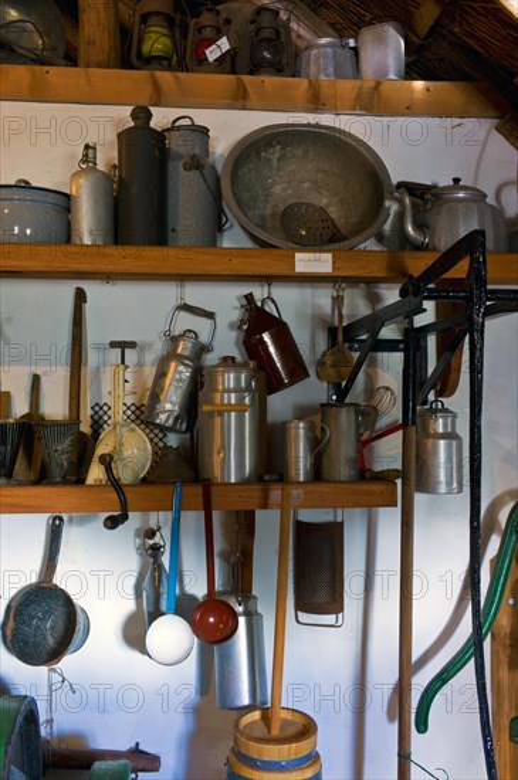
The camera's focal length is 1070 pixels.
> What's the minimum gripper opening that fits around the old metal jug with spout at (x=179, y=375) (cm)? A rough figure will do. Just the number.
9
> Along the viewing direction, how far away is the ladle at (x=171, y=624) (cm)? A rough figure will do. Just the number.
204
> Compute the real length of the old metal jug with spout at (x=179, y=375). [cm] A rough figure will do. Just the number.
25
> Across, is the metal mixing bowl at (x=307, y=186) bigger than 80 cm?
nope
